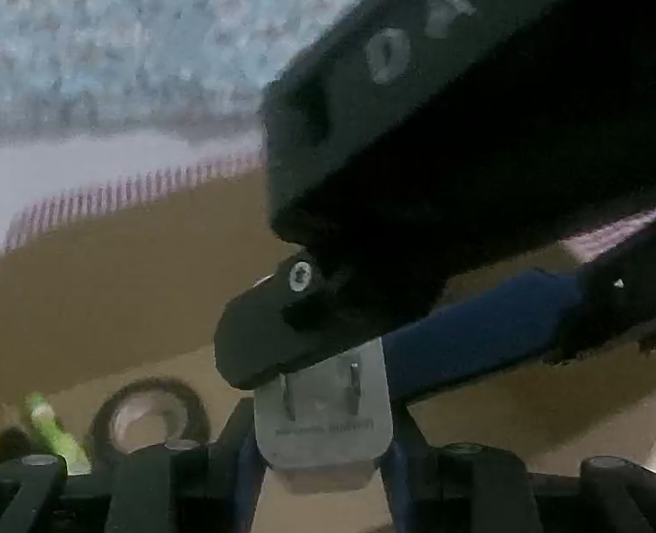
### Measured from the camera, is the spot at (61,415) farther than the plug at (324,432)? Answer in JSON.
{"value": true}

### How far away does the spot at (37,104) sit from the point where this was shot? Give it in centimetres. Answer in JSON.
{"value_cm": 91.1}

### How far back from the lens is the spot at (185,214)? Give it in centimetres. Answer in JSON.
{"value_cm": 34.4}

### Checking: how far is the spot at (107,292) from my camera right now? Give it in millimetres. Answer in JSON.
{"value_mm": 353}

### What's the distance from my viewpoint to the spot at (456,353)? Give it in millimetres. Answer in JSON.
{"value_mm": 124}

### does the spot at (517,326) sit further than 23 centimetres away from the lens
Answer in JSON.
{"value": false}

